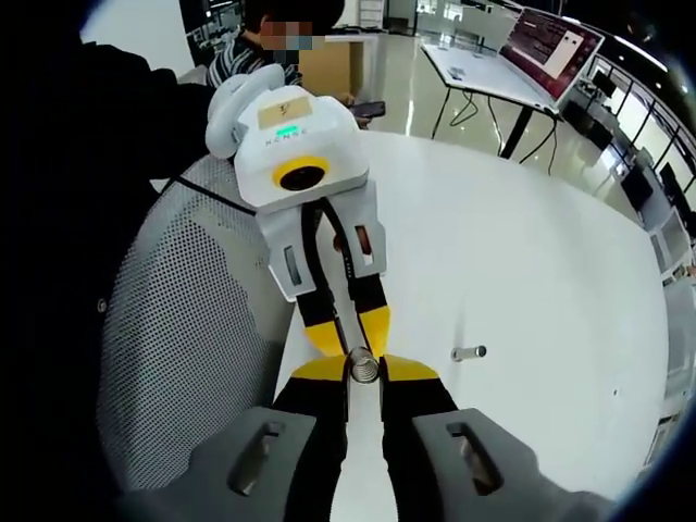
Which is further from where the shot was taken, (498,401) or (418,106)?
(418,106)

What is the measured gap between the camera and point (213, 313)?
17.8 centimetres

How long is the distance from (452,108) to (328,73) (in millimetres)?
1226

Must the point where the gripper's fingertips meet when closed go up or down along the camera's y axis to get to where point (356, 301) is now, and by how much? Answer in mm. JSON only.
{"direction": "up", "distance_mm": 33}

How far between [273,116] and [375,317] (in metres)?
0.130

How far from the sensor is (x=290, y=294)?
148 mm

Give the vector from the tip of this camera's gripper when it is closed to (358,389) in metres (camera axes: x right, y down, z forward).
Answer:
(-0.002, 0.077, 0.087)

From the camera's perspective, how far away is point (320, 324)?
14.7cm

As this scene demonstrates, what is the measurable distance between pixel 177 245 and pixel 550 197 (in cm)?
59.4

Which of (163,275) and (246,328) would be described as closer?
(163,275)

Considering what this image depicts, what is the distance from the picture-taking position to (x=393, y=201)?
32.7cm

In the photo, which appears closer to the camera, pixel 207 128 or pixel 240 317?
pixel 207 128

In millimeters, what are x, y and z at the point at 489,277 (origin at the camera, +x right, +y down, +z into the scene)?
(176, 27, 268)

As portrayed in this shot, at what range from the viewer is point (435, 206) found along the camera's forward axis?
0.323 meters

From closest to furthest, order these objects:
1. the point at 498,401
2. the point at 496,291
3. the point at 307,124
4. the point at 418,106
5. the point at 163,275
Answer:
the point at 307,124 → the point at 163,275 → the point at 498,401 → the point at 496,291 → the point at 418,106

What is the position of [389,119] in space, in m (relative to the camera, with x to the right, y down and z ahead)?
(0.286, -1.193, 1.718)

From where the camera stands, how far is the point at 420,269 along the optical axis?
0.906ft

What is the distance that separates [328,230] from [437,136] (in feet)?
5.908

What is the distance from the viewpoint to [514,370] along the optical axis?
8.21 inches

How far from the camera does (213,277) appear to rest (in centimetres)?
18.1

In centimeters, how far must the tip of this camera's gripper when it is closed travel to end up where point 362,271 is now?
5.8

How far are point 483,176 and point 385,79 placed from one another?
7.593 ft

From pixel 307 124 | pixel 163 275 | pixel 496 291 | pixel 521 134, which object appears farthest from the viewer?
pixel 521 134

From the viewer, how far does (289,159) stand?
0.087 meters

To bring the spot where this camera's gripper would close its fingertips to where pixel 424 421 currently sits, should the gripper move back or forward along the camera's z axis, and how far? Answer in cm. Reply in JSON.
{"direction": "back", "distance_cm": 7.3}

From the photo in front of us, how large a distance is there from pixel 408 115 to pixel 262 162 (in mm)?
2120

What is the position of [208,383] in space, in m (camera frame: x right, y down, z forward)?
(-0.141, 0.120, 0.161)
